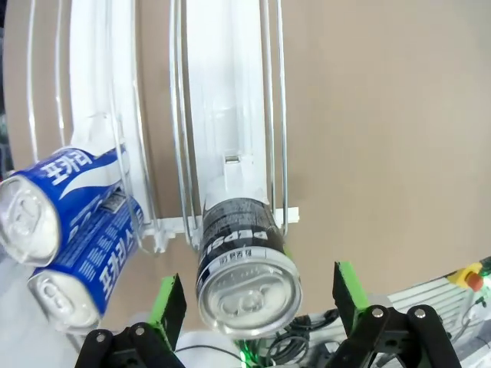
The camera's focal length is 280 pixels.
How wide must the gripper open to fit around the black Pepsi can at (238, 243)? The span of the black Pepsi can at (238, 243) from edge to edge is 0.050 m.
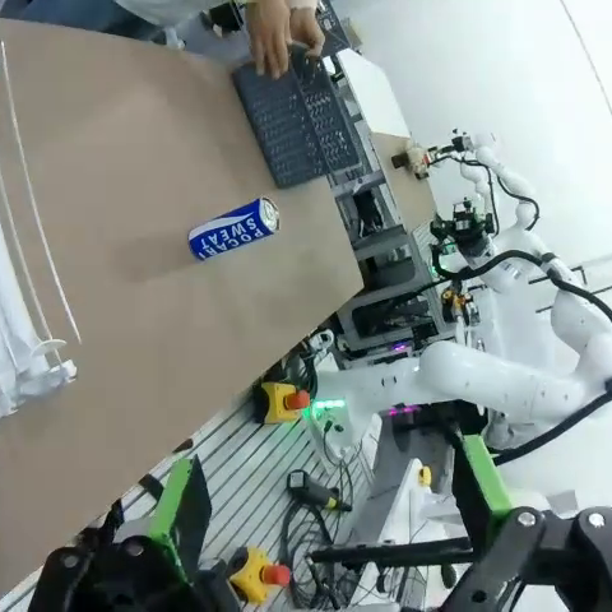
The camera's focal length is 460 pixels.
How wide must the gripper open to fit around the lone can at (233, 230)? The span of the lone can at (233, 230) from edge to edge is 0.048 m.
